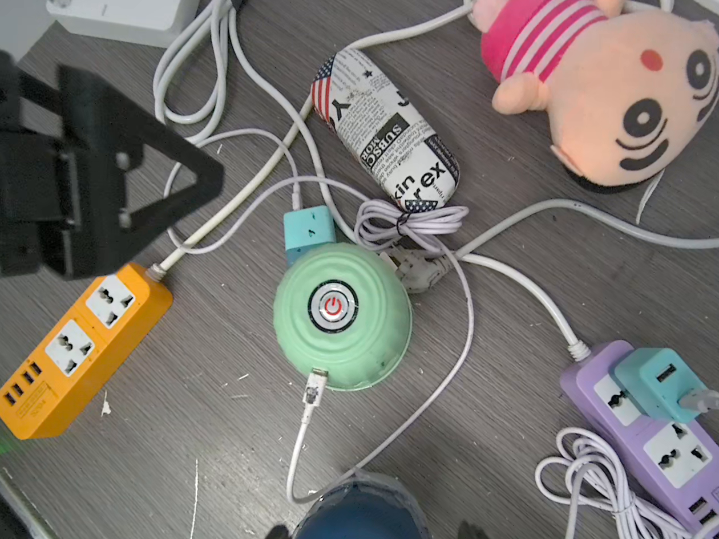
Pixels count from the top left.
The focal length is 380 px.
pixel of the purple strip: [685, 453]
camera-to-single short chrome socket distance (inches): Single short chrome socket not visible
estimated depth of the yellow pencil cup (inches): No yellow pencil cup in this image
